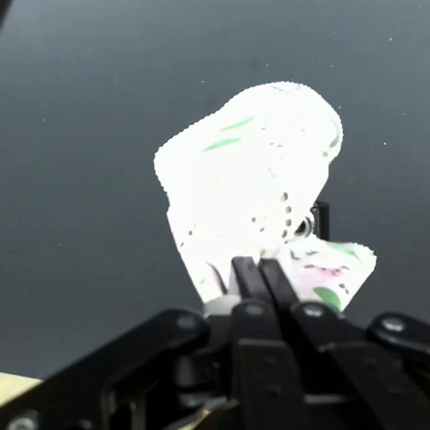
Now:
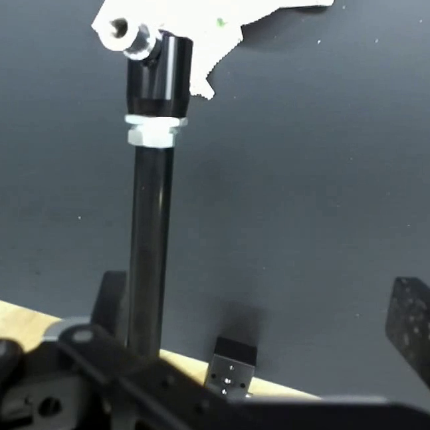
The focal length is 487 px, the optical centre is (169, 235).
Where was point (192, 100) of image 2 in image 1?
hidden
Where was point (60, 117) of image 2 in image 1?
[158, 228]
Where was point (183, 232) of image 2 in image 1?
hidden
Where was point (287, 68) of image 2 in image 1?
[358, 166]
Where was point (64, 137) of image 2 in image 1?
[163, 245]
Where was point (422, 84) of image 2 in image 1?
out of view
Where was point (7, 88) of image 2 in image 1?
[109, 210]
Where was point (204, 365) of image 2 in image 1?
out of view
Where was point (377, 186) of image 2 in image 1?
out of view
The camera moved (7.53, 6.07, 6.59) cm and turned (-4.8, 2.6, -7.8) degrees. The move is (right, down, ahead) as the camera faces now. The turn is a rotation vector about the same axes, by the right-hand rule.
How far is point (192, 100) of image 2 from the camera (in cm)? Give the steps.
Match in image 1: hidden, so can't triangulate
Estimated depth ≈ 45.2 cm
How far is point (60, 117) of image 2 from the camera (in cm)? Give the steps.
Match in image 1: (158, 228)
Lens distortion: small
Corrected for the turn = (158, 228) rotated by (4.8, -2.6, 7.8) degrees = (140, 184)
Shift in x = 140 − 60 = 80 px
Pixels from centre = 140 − 169 = -29 px
Depth = (focal length × move right − pixels from centre × move ahead) ÷ shift = (487 × 7.53 − (-29) × 6.59) ÷ 80 = (3667.11 − (-191.11)) ÷ 80 = 3858.22 ÷ 80 = 48.2 cm
